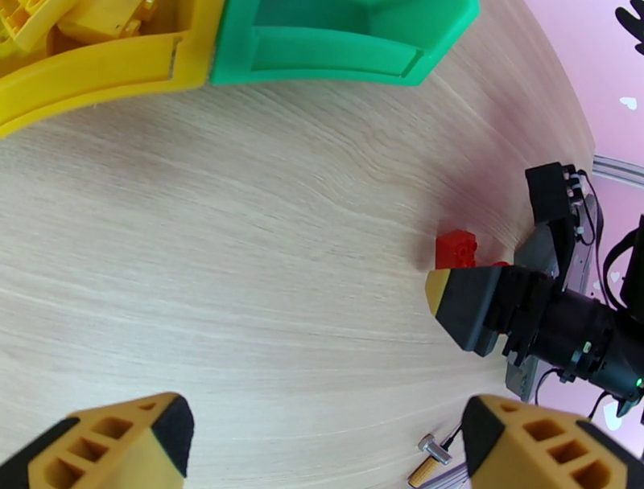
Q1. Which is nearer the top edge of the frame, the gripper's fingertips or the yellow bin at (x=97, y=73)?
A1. The yellow bin at (x=97, y=73) is nearer the top of the frame than the gripper's fingertips.

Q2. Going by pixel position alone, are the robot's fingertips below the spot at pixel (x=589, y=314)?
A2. Yes.

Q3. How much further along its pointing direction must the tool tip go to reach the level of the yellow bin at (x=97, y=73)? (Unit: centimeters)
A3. About 5.0 centimeters, forward only.

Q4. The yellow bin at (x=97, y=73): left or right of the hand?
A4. Easy: left.

